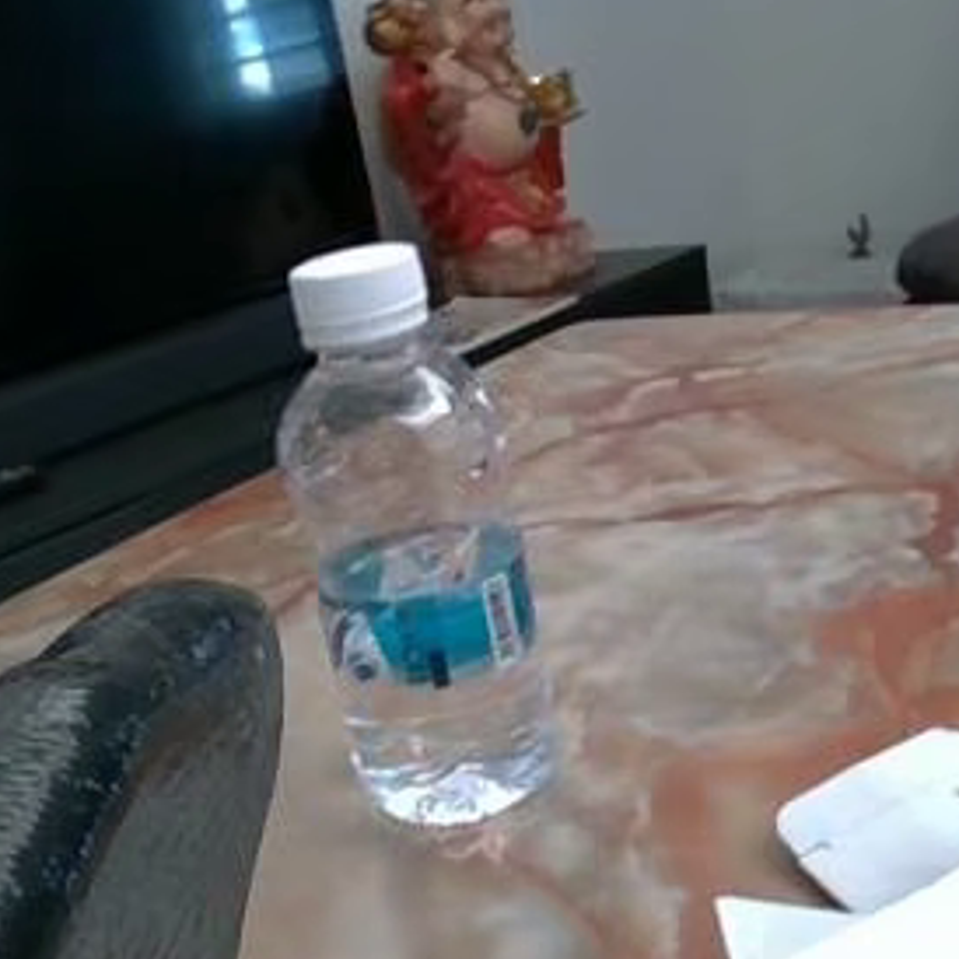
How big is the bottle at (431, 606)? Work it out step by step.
Actual span ≈ 13.5 cm
Edges: (343, 252), (485, 819)
Apparent span = √((485 − 343)² + (819 − 252)²) = 585 px
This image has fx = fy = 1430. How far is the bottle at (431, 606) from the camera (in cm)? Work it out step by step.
Depth = focal length × actual span / apparent span = 1430 × 13.5 / 585 = 33.0 cm
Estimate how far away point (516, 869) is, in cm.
32.6
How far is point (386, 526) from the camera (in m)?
0.31
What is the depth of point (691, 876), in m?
0.31
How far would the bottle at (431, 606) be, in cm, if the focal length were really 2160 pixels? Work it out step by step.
Depth = focal length × actual span / apparent span = 2160 × 13.5 / 585 = 49.8 cm
